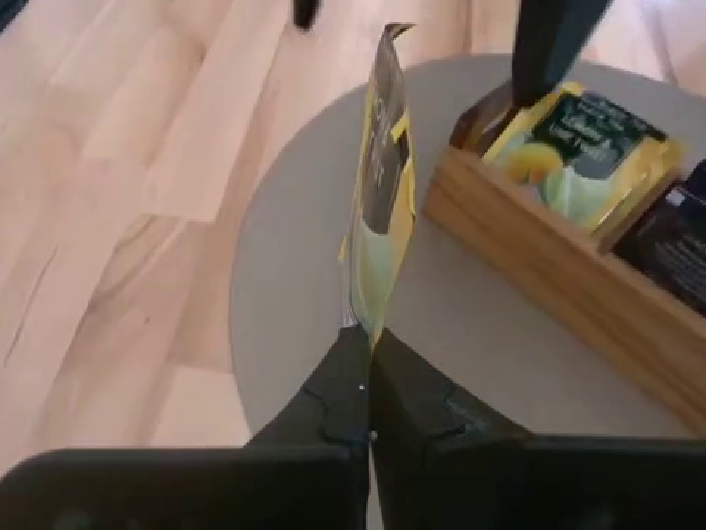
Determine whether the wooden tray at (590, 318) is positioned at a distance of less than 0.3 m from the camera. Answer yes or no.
Yes.
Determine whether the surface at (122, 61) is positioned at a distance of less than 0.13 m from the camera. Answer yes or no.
No.
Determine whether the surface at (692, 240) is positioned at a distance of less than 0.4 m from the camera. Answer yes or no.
Yes.
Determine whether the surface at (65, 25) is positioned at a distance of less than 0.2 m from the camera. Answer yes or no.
No.
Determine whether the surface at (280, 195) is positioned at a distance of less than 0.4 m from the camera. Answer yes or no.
Yes.
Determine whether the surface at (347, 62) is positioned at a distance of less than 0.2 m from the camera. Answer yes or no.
No.
